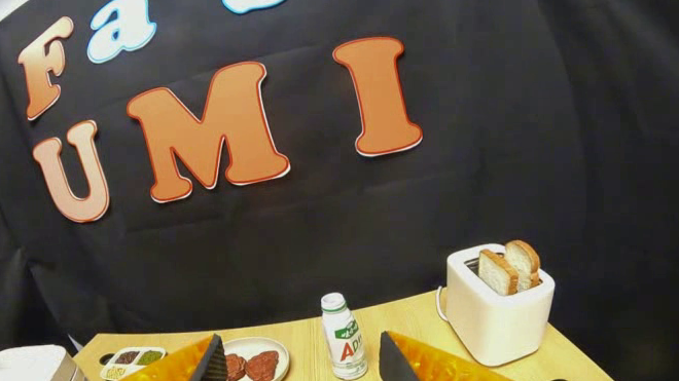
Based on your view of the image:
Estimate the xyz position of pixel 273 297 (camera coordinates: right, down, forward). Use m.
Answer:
(-0.171, 0.326, 0.832)

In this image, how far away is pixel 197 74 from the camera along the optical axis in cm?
69.4

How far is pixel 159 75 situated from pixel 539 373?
105.9cm

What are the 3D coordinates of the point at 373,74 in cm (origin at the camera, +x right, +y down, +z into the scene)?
(8.9, -31.1, 74.2)

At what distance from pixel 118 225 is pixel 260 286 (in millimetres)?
447

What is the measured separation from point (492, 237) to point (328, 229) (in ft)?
1.470

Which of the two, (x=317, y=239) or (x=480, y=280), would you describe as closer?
(x=480, y=280)

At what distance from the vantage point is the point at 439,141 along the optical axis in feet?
2.566

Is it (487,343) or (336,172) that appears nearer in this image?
(487,343)

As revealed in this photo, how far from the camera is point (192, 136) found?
2.350 ft

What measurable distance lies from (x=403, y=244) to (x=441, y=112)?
1.264 ft

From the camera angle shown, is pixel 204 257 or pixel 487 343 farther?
pixel 204 257

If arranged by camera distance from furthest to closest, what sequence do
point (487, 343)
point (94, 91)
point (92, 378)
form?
point (94, 91) → point (92, 378) → point (487, 343)

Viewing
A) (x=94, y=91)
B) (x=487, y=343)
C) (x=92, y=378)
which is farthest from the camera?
(x=94, y=91)

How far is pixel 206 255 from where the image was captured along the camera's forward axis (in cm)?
79.7

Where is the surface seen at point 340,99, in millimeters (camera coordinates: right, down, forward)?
(5, -242, 748)

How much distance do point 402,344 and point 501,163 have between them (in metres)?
0.779

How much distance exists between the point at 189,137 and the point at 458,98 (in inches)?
26.14

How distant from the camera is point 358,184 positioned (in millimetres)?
789

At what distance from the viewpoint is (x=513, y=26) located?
0.712m

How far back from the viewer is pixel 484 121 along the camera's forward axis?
774mm

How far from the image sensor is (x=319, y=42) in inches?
28.24

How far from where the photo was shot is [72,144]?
0.703 metres
